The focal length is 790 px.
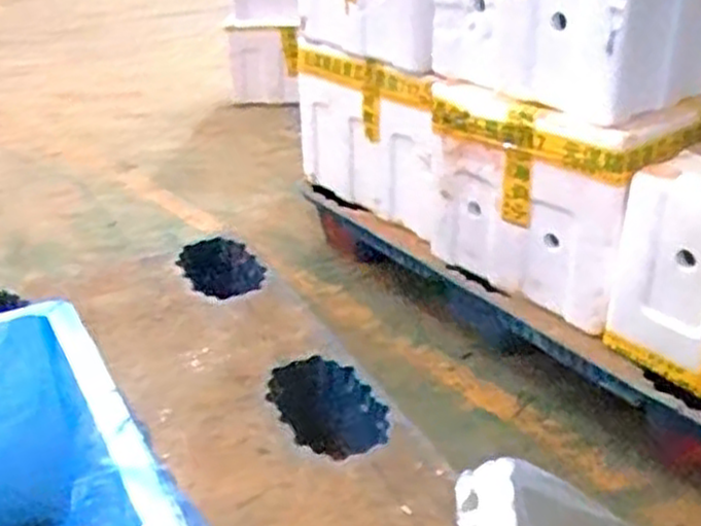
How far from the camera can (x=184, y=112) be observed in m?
2.685

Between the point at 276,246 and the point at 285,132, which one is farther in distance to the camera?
the point at 285,132

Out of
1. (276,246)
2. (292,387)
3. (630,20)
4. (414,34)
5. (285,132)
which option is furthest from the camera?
(285,132)

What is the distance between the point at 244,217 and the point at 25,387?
3.979 feet

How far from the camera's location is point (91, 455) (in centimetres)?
64.5

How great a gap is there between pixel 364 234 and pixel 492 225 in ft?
1.282

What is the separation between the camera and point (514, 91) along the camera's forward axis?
1.288 m

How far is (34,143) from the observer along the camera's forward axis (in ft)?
7.672

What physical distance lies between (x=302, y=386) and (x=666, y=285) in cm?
56.0

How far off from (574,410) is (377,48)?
0.788 m

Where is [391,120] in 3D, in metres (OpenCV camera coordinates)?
(0.081, -0.280, 1.548)

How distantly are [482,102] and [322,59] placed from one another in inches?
17.34

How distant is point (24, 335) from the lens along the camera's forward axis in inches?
31.39

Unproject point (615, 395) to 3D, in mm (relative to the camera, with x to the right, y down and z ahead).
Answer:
(420, 211, 1251)

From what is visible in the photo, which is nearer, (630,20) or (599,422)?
(630,20)

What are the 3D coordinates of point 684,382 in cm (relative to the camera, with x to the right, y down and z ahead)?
(49.5, 17.7, 116.4)

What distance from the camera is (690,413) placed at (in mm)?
1171

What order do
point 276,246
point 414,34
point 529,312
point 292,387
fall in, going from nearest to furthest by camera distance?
1. point 292,387
2. point 529,312
3. point 414,34
4. point 276,246

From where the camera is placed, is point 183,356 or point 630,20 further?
point 183,356

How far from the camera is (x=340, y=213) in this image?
1.743 metres

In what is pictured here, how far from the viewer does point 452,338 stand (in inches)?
58.13

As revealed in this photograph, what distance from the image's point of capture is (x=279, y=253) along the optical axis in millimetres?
1935

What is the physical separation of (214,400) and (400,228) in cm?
61.2
